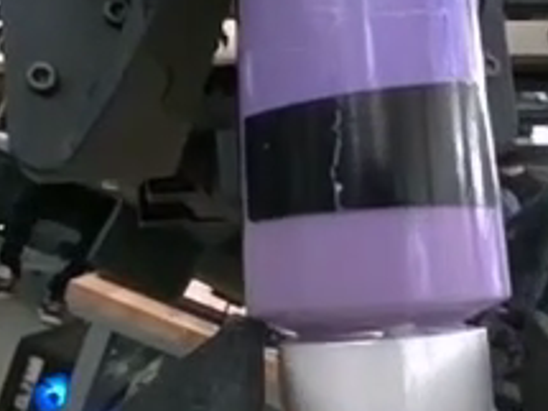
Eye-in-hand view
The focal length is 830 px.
Prompt: Work out how far the point at <182, 70> is from the camera's viewpoint. In centimeters, please.
Response: 13.0 centimeters

Prompt: I'm checking: the point at <319, 121> further than 4 centimeters from the camera? Return a boolean.
Response: true

Prompt: Check whether the distance from the camera to the point at <14, 75> is below 7 centimeters. Return a boolean.
Response: false

Prompt: Depth difference? the point at <105, 333> vs. the point at <67, 136>. In centimeters, please.
Response: 184.8 centimeters

